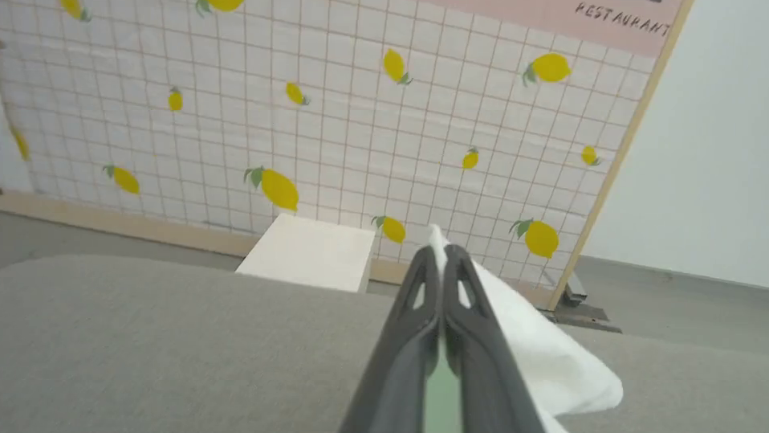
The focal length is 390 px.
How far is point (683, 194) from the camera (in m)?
1.027
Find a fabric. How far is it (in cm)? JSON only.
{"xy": [136, 382], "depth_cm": 25.6}
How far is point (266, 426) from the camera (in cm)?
24.8
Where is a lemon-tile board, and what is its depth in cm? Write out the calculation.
Position in the image: (382, 93)
Opposite edges: (14, 122), (628, 122)
Span in pixels = 628 − 14 = 614 px
Real span ≈ 125.1 cm
Depth = focal length × real span / span in pixels = 390 × 125.1 / 614 = 79.5 cm
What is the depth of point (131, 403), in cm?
24.3
